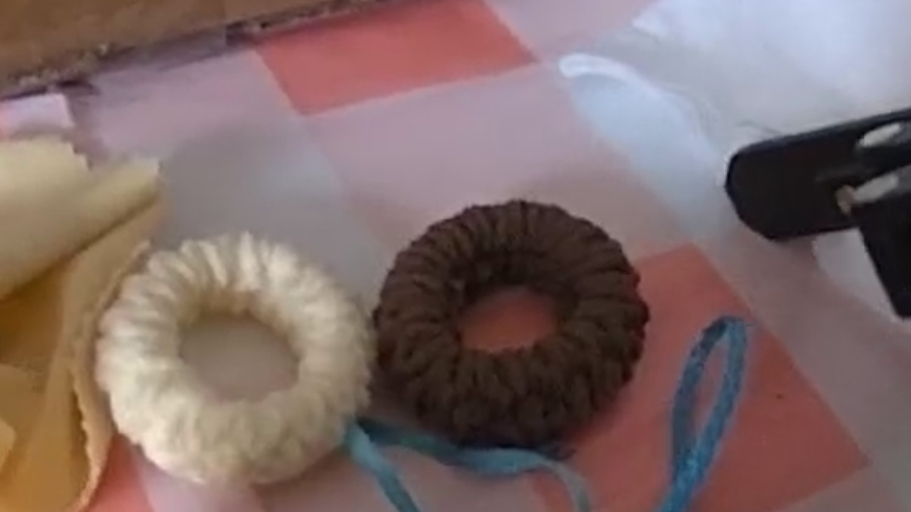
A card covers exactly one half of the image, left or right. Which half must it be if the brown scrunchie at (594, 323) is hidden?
right

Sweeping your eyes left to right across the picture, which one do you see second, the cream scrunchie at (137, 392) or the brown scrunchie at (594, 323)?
the brown scrunchie

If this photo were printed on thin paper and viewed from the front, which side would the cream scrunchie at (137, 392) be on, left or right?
left

